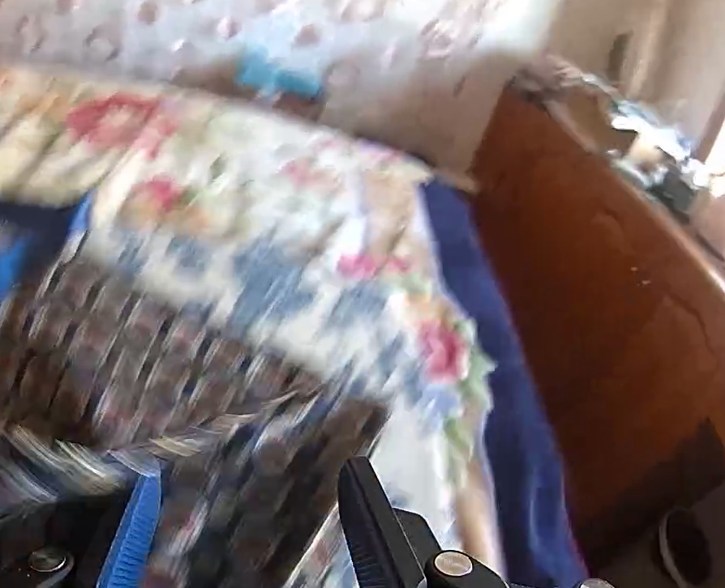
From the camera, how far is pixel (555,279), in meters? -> 1.448 m.
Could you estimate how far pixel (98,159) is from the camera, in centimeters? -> 79.0 cm.
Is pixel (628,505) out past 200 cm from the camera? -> No.
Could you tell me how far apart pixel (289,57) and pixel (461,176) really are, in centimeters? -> 85.8 cm.
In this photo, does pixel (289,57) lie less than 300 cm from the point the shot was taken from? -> Yes.
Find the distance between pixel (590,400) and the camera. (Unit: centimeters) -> 118.6 cm.
